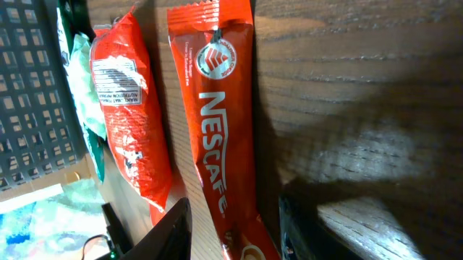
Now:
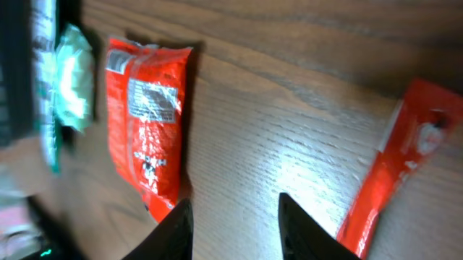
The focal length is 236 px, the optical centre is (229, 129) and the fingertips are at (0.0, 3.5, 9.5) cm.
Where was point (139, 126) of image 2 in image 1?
[108, 115]
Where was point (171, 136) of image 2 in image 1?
[140, 122]
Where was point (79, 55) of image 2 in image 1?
[80, 57]
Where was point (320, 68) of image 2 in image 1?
out of view
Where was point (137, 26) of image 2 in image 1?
[114, 8]
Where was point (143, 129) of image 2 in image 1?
[112, 118]
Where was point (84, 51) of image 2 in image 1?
[82, 53]
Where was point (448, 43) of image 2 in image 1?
out of view
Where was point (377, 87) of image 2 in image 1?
out of view
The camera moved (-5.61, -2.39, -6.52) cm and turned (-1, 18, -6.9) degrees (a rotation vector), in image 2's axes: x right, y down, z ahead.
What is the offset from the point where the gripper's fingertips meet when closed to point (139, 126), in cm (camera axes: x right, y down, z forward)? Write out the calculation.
In image 1: (108, 115)
Lens distortion: small
Without the rotation = (108, 115) rotated by (1, -18, 6.9) degrees = (-4, 83)
Parallax in x = -4 - 139 = -143 px
Pixels from centre = -4 - 229 = -233 px
Depth = (focal length · move right - pixels from centre · move ahead) / parallax = (236 · (-5.61) - (-233) · (-6.52)) / (-143) = (-1323.96 - 1519.16) / (-143) = -2843.12 / (-143) = 19.9 cm
Right of the camera = (x - centre x) · depth / focal length = (139 - 229) · 19.9 / 236 = -7.6 cm
Down from the camera = (y - centre y) · depth / focal length = (126 - 129) · 19.9 / 236 = -0.3 cm
From the fingertips = (right, down, depth) - fingertips = (-7.6, -0.3, 19.9) - (0.0, 3.5, 9.5) = (-7.6, -3.8, 10.4) cm
If I closed now, would that point be between the fingertips? no
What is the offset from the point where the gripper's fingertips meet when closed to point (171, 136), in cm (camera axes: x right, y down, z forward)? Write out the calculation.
In image 1: (140, 122)
Lens distortion: small
Without the rotation = (140, 122) rotated by (1, -18, 6.9) degrees = (42, 98)
Parallax in x = 42 - 171 = -129 px
Pixels from centre = 42 - 229 = -187 px
Depth = (focal length · move right - pixels from centre · move ahead) / parallax = (236 · (-5.61) - (-187) · (-6.52)) / (-129) = (-1323.96 - 1219.24) / (-129) = -2543.2 / (-129) = 19.7 cm
Right of the camera = (x - centre x) · depth / focal length = (171 - 229) · 19.7 / 236 = -4.8 cm
Down from the camera = (y - centre y) · depth / focal length = (136 - 129) · 19.7 / 236 = 0.6 cm
From the fingertips = (right, down, depth) - fingertips = (-4.8, 0.6, 19.7) - (0.0, 3.5, 9.5) = (-4.8, -2.9, 10.2) cm
If I closed now, would that point be between the fingertips? no
